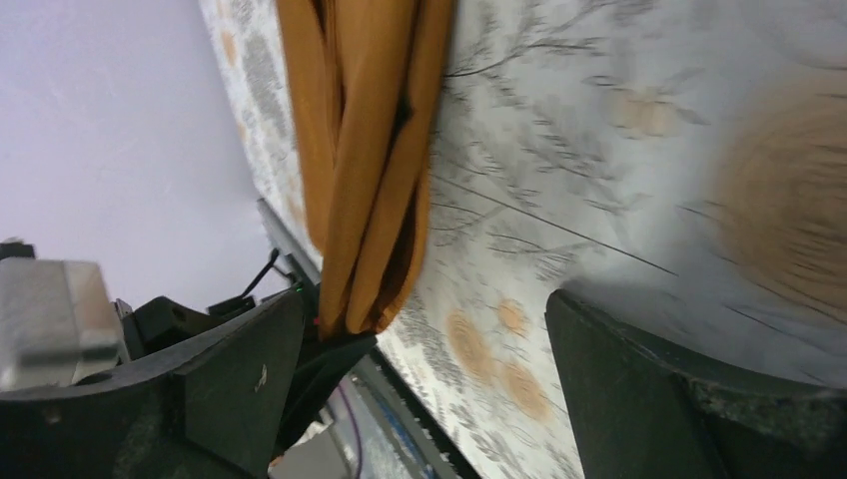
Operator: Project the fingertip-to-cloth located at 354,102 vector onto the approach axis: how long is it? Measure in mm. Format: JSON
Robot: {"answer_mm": 63}
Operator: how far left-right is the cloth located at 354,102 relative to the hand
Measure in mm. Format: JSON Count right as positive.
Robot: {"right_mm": -27}
